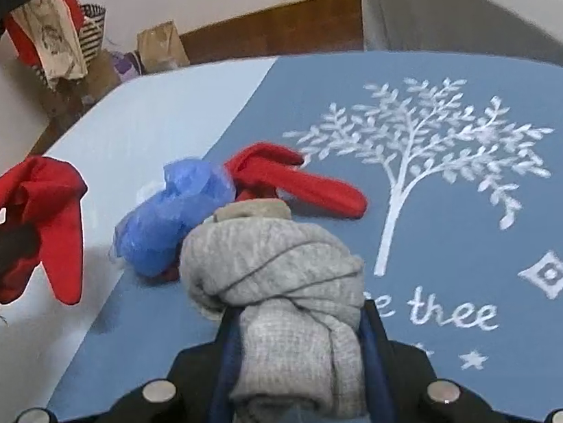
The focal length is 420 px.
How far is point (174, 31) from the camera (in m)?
1.911
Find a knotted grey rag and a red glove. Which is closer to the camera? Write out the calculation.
Knotted grey rag: at (297, 283), depth ≈ 10.0 cm
Red glove: at (42, 193), depth ≈ 18.4 cm
Comparison: 10.0 < 18.4
Answer: knotted grey rag
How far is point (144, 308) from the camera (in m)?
0.249
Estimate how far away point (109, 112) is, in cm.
50.3
